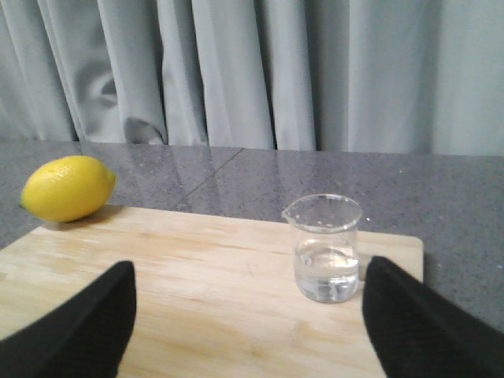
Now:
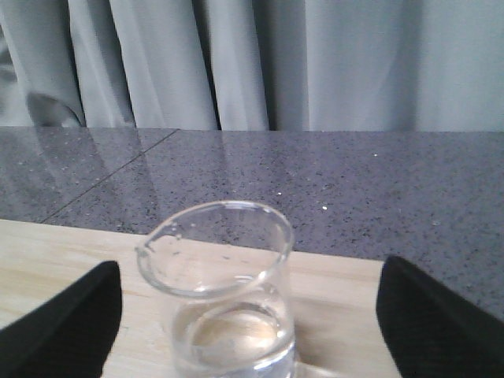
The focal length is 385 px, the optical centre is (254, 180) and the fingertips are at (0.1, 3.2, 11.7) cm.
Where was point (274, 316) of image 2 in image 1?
[346, 255]
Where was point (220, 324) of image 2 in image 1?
[318, 257]
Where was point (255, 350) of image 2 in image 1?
[339, 267]
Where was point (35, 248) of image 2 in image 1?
[180, 225]
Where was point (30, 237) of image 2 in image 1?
[173, 219]
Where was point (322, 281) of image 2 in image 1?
[367, 245]
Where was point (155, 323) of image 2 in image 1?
[272, 263]
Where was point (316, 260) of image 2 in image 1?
[363, 234]
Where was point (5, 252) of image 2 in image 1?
[161, 227]
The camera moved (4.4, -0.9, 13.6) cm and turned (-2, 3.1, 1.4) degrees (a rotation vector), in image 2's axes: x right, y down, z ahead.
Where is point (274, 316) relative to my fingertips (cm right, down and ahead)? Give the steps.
Same point in image 1: (346, 255)
Lens distortion: small
Without the rotation = (346, 255) rotated by (2, -3.1, -1.4) degrees = (325, 238)
Parallax in y = 238 - 316 = -78 px
Pixels from centre = 238 - 180 = 58 px
Depth = (focal length * move down - pixels from centre * move ahead) / parallax = (385 * (-0.9) - 58 * 13.6) / (-78) = (-346.5 - 788.8) / (-78) = -1135.3 / (-78) = 14.6 cm
Right of the camera = (x - centre x) * depth / focal length = (274 - 254) * 14.6 / 385 = 0.8 cm
Down from the camera = (y - centre y) * depth / focal length = (316 - 180) * 14.6 / 385 = 5.2 cm
From the fingertips = (right, down, depth) - fingertips = (0.8, 5.2, 14.6) - (0.1, 3.2, 11.7) = (0.7, 2.0, 2.9) cm
Would closing now pinch that exact spot? no
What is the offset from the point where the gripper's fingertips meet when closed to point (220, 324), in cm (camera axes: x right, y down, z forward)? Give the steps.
Same point in image 1: (318, 257)
Lens distortion: small
Without the rotation = (318, 257) rotated by (2, -3.1, -1.4) degrees = (298, 241)
Parallax in y = 241 - 324 = -83 px
Pixels from centre = 241 - 180 = 61 px
Depth = (focal length * move down - pixels from centre * move ahead) / parallax = (385 * (-0.9) - 61 * 13.6) / (-83) = (-346.5 - 829.6) / (-83) = -1176.1 / (-83) = 14.2 cm
Right of the camera = (x - centre x) * depth / focal length = (220 - 254) * 14.2 / 385 = -1.3 cm
Down from the camera = (y - centre y) * depth / focal length = (324 - 180) * 14.2 / 385 = 5.3 cm
From the fingertips = (right, down, depth) - fingertips = (-1.3, 5.3, 14.2) - (0.1, 3.2, 11.7) = (-1.4, 2.1, 2.5) cm
Would closing now pinch that exact spot? no
